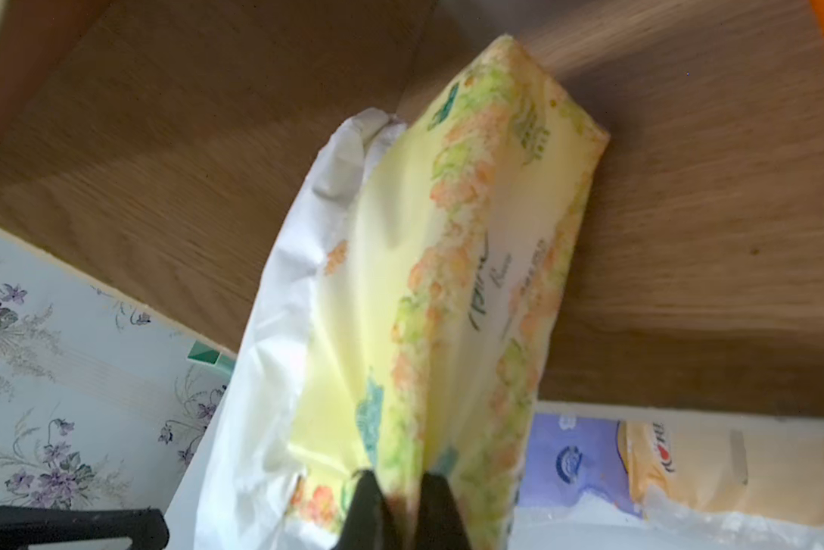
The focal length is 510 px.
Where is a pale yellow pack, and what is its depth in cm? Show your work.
Pixel: (439, 292)
Endpoints: (389, 501), (506, 37)
Size in the image = √((506 - 389)² + (501 - 37)²) = 479 px
Real size ≈ 9.4 cm
Distance = focal length × real size / size in the image = 510 × 9.4 / 479 = 10.0 cm
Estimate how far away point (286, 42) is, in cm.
25.6
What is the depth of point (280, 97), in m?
0.25
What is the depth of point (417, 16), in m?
0.32
